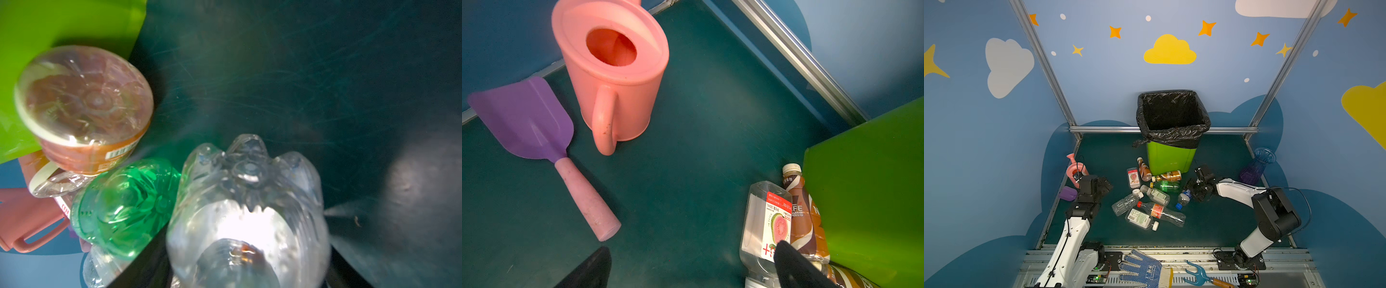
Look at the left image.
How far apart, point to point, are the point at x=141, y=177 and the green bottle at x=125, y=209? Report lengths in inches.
0.7 inches
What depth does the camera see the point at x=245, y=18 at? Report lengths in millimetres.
76 millimetres
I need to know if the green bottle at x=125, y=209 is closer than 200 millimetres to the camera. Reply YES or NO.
YES
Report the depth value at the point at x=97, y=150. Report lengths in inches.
3.3 inches
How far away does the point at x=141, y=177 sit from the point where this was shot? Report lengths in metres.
0.107 metres
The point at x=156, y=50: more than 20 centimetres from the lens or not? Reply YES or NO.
NO
